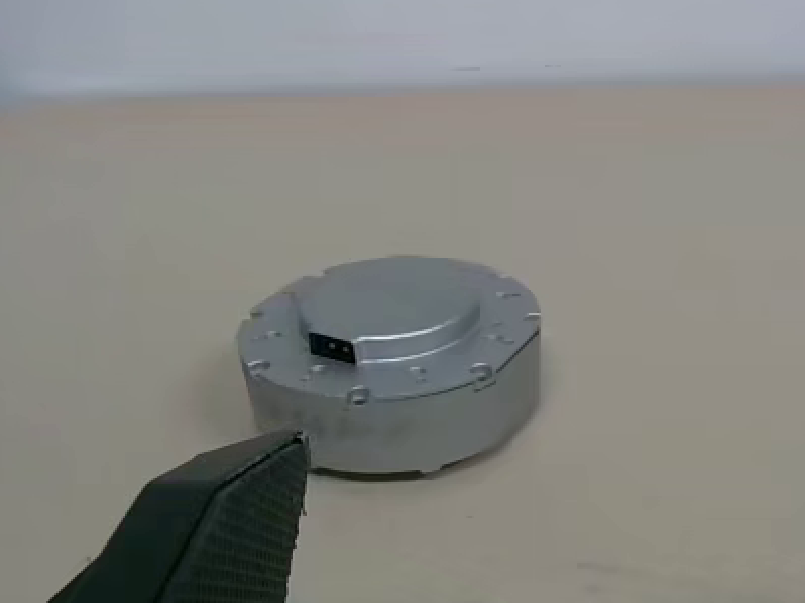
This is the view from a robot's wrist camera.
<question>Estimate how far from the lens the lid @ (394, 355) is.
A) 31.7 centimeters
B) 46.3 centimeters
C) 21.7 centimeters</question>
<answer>C) 21.7 centimeters</answer>
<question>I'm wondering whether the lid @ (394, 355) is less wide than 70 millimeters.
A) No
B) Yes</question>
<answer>A) No</answer>
